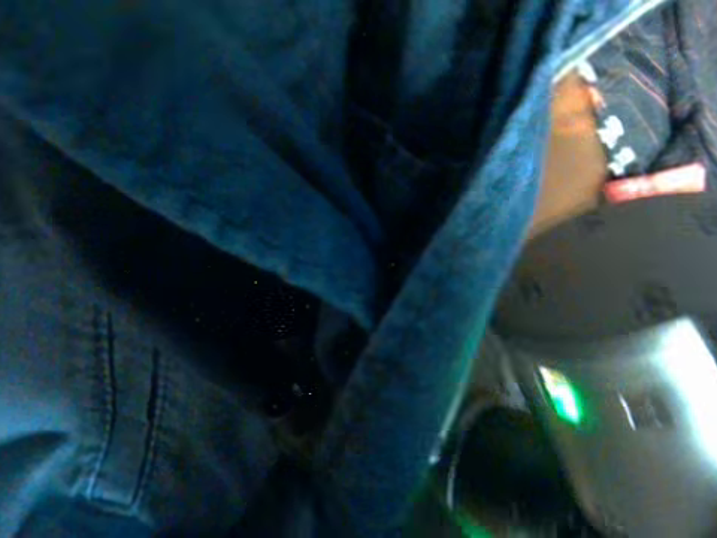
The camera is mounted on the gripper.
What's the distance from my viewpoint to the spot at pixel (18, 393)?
16.8 centimeters

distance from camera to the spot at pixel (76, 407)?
18.0 centimeters

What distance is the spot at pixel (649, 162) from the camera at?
44.0 centimeters

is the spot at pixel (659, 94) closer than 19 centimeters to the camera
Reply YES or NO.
NO

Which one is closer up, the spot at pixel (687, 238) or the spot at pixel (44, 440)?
The spot at pixel (687, 238)

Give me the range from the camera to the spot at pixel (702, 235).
9.3 centimeters

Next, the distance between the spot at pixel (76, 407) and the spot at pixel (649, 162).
47.5 centimeters

